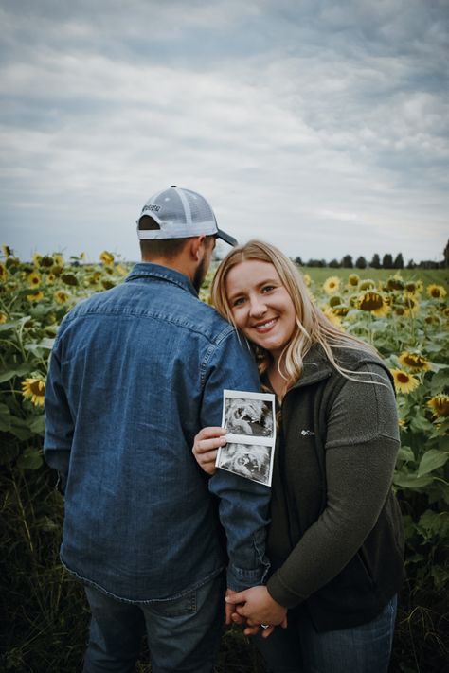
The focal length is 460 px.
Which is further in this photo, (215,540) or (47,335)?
(47,335)

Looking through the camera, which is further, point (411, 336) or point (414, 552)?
point (411, 336)

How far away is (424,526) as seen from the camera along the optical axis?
254cm

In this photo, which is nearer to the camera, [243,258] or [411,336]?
[243,258]

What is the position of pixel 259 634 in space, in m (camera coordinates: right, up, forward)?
(0.14, -1.22, 1.90)

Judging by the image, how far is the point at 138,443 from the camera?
5.38ft

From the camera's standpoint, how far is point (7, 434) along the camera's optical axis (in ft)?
12.6

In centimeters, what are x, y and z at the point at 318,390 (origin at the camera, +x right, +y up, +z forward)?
(32, -18, 158)

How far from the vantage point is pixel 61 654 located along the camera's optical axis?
2596 millimetres

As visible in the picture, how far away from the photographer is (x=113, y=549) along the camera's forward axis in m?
1.70

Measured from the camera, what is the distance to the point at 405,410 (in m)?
2.85

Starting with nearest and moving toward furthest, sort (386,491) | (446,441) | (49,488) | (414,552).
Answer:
(386,491)
(446,441)
(414,552)
(49,488)

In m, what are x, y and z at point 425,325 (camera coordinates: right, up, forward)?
(1.87, 0.11, 4.31)

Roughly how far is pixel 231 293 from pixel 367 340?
2.24 metres

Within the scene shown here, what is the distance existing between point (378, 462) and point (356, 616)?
2.02 ft

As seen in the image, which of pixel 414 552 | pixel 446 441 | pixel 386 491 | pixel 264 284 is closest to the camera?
pixel 386 491

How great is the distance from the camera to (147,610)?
179 cm

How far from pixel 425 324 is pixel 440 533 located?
7.41ft

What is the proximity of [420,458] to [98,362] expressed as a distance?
2126mm

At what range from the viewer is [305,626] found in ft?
5.79

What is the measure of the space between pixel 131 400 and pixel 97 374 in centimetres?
17

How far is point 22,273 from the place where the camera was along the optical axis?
17.2ft

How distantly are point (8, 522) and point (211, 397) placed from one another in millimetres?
2625
